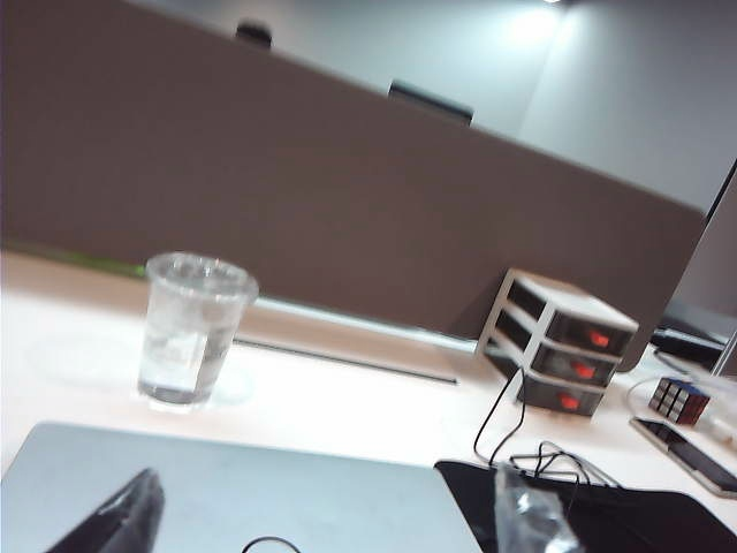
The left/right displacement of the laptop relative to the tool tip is 9.8 cm left.
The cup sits 36.8 cm from the gripper's fingertips.
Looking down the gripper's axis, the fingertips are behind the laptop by 18.3 cm.
